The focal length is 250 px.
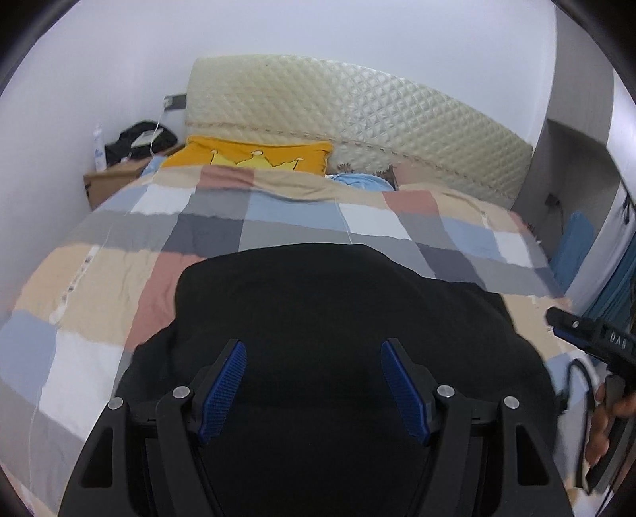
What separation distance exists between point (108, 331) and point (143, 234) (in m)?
0.286

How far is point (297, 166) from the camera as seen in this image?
75.1 centimetres

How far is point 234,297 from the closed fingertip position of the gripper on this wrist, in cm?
12.6

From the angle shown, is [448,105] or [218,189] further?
[448,105]

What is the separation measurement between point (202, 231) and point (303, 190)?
13.41 inches

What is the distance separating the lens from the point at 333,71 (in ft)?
2.423

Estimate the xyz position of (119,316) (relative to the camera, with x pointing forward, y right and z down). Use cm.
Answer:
(30.7, -32.4, 6.4)

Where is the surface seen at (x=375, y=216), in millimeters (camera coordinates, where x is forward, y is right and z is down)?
(699, 182, -181)

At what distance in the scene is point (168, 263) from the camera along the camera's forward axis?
42.9cm

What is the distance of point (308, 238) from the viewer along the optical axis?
572mm

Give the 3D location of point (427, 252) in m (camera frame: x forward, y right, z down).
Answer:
(0.616, 0.308, -0.070)

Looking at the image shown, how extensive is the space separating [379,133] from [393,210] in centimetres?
42.4

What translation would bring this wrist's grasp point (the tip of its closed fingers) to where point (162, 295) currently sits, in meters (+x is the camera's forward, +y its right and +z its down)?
(0.241, -0.268, -0.004)

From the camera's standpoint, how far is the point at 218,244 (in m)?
0.499

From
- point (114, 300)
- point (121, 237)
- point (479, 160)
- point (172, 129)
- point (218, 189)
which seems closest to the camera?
point (114, 300)

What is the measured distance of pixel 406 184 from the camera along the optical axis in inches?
33.96

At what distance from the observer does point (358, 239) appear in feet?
1.968

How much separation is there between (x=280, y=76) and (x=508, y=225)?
1.144 m

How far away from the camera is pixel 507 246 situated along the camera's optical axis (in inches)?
29.00

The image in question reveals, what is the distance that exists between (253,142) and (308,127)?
0.243m

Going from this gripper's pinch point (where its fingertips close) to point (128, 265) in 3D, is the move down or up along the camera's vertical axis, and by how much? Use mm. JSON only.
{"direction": "up", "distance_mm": 61}

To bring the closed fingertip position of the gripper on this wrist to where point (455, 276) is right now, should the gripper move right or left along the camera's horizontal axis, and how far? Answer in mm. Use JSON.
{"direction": "right", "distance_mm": 365}

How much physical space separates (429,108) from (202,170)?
954mm

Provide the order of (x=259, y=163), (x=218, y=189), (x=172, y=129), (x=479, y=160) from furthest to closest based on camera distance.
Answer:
(x=172, y=129) → (x=479, y=160) → (x=259, y=163) → (x=218, y=189)

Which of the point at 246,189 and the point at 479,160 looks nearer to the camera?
the point at 246,189

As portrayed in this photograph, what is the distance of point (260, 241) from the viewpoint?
0.533m

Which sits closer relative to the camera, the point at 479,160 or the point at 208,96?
the point at 208,96
